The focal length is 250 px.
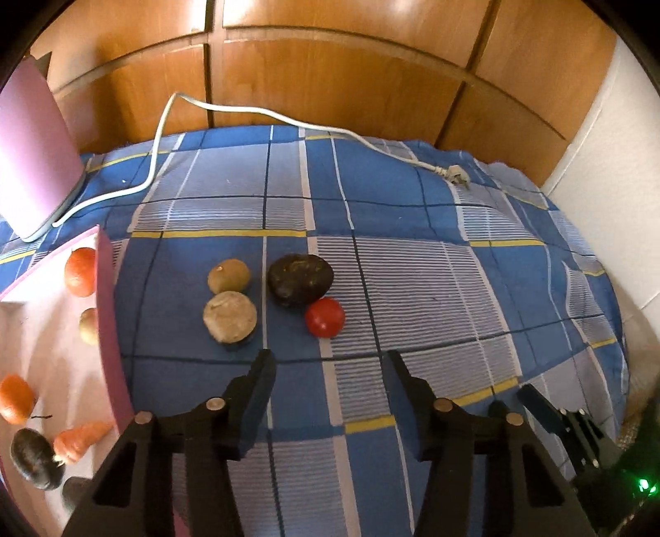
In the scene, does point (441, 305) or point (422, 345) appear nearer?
point (422, 345)

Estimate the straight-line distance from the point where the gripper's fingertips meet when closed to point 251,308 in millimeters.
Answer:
52

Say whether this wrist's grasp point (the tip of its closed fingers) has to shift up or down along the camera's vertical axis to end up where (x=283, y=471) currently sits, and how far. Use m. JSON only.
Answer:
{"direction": "down", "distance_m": 0.070}

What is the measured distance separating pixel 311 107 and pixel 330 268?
0.943 ft

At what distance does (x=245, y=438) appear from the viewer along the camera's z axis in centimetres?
6.6

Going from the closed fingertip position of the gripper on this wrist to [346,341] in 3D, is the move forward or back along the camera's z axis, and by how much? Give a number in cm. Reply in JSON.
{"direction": "forward", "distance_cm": 3.8}

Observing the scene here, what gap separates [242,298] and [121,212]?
185mm

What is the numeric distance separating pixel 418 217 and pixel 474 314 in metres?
0.12

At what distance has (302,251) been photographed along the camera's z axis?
0.20 metres

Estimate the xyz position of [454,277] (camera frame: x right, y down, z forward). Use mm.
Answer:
(120, -10, 218)

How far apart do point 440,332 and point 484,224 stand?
0.16m

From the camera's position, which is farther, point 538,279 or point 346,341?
point 538,279

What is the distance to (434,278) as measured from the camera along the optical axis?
8.37 inches

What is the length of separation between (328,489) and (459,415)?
0.10m

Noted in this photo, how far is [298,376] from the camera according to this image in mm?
150

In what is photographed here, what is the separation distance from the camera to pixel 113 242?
168 mm

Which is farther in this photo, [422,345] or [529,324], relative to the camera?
[529,324]

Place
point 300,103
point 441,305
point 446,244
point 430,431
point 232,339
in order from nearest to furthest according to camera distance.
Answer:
point 430,431
point 232,339
point 441,305
point 446,244
point 300,103

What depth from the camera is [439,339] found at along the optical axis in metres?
0.18

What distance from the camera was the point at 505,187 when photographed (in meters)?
0.36

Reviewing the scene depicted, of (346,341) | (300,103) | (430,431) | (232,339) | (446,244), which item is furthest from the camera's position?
(300,103)

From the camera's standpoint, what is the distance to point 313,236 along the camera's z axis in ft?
0.69

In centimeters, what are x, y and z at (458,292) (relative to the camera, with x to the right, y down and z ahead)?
(11.8, 0.4, 20.9)

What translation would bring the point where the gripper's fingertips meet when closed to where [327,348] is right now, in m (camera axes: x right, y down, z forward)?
(0.000, 0.005, 0.034)

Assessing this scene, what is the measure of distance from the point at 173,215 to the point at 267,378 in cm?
18.7

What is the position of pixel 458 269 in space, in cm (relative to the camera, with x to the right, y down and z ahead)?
(12.8, -1.8, 22.4)

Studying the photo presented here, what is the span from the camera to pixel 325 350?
163mm
